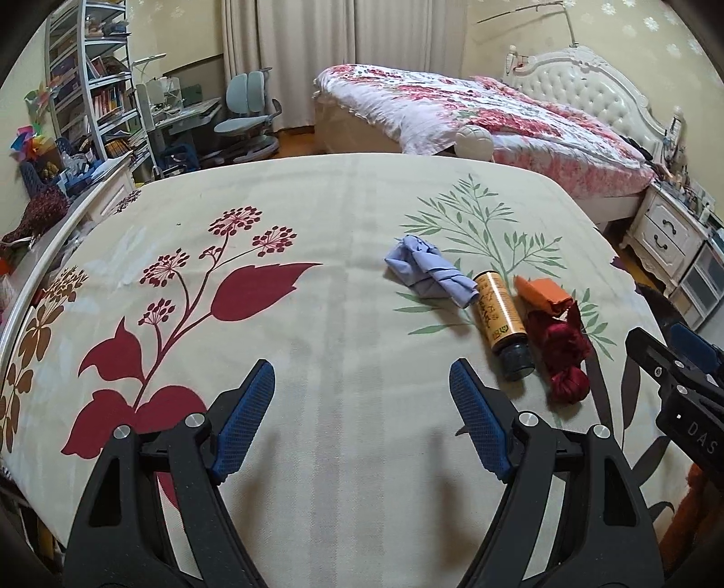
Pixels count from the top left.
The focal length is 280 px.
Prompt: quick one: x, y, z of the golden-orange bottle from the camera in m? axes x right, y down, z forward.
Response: 0.081, 0.025, 0.142

